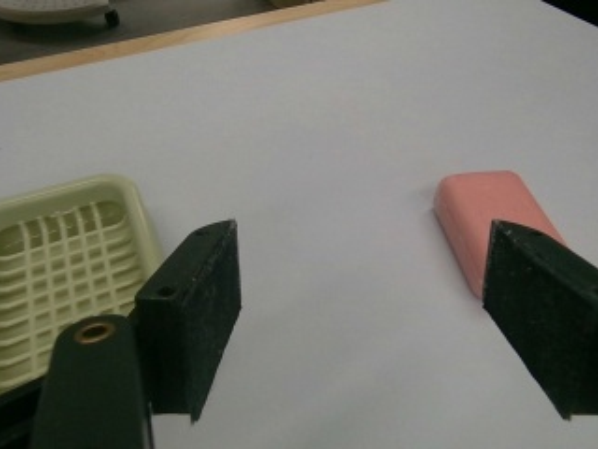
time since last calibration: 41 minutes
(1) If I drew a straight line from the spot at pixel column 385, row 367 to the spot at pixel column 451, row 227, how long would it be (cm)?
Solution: 9.0
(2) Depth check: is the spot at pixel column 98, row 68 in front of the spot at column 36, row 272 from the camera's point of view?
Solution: No
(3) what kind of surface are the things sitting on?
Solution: a plain whitish tabletop
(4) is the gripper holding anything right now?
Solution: no, nothing
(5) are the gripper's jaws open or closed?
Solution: open
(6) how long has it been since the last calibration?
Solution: it's been 41 minutes since the last calibration.
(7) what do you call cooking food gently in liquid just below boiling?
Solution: simmering
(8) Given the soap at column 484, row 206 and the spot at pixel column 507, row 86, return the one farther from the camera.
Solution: spot at pixel column 507, row 86
